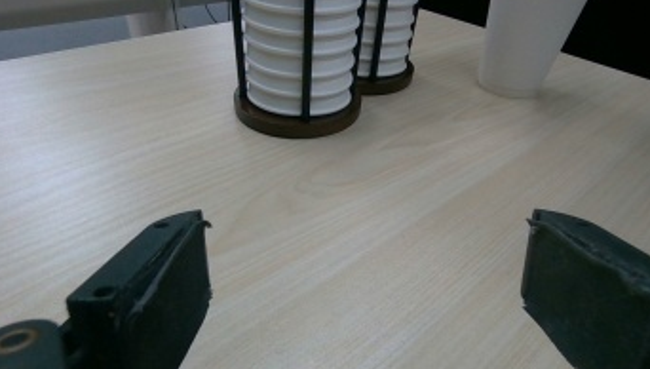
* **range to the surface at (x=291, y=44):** 11.1 inches
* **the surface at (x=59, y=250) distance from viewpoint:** 8.5 inches
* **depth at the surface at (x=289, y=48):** 11.2 inches
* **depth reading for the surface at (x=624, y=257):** 2.8 inches
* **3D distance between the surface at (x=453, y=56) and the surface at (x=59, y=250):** 16.9 inches
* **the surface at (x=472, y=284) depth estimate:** 8.3 inches
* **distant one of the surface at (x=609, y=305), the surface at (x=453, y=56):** the surface at (x=453, y=56)
